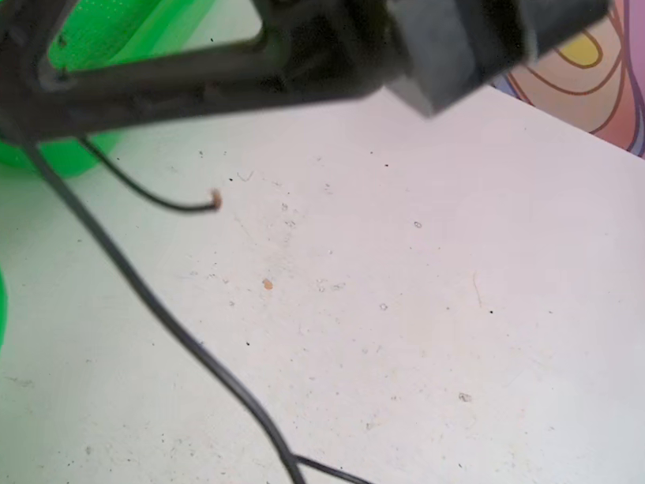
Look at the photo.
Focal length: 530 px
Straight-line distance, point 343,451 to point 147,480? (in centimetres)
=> 10.1 centimetres
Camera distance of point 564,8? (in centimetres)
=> 8.0 centimetres
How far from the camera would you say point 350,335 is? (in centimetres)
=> 33.0 centimetres
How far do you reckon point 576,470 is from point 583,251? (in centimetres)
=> 16.8 centimetres
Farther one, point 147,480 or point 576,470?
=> Point 576,470
